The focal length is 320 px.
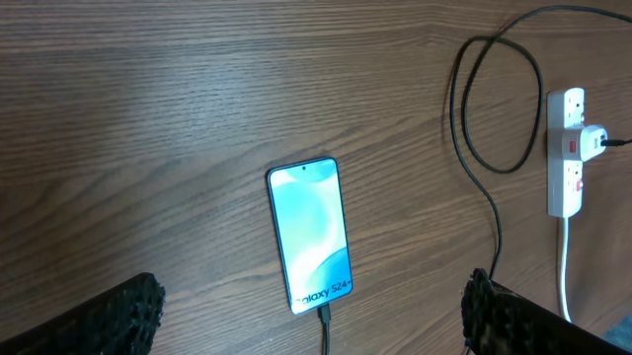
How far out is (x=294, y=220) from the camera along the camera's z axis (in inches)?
12.56

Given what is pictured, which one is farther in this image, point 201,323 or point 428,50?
point 428,50

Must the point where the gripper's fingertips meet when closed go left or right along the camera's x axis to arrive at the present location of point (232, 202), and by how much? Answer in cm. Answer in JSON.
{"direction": "left", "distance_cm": 7.7}

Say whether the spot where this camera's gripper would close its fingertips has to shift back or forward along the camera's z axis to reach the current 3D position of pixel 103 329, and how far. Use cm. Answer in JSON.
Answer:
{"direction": "back", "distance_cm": 2.4}

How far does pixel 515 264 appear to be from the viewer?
519 mm

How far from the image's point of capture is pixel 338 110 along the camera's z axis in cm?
33.4

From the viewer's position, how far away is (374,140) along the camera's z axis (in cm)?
36.0

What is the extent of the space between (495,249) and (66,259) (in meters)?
0.527

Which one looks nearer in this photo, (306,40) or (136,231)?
(136,231)

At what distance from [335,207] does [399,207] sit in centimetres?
9.6

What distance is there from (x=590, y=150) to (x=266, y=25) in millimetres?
490

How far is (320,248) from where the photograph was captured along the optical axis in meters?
0.337

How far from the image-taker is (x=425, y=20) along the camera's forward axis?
1.210 ft

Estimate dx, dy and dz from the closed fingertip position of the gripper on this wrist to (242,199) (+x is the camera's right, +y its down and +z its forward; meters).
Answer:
(-0.069, -0.014, 0.206)

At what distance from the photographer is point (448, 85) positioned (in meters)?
0.398

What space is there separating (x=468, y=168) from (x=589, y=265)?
0.456m

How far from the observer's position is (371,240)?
377 millimetres

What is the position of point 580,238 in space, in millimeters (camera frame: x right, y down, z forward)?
(503, 115, 607)

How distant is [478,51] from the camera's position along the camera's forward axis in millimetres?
414

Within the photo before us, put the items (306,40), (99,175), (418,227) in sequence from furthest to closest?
1. (418,227)
2. (306,40)
3. (99,175)

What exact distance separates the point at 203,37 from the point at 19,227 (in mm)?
199

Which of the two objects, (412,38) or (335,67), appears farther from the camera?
(412,38)

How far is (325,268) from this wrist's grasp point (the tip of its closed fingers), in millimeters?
256

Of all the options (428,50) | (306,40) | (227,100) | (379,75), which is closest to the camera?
(227,100)

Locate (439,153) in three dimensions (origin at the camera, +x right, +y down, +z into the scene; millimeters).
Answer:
(156, -32, 407)

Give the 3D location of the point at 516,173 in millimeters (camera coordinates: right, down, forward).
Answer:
(305, -8, 485)

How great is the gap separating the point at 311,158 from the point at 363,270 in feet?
0.498
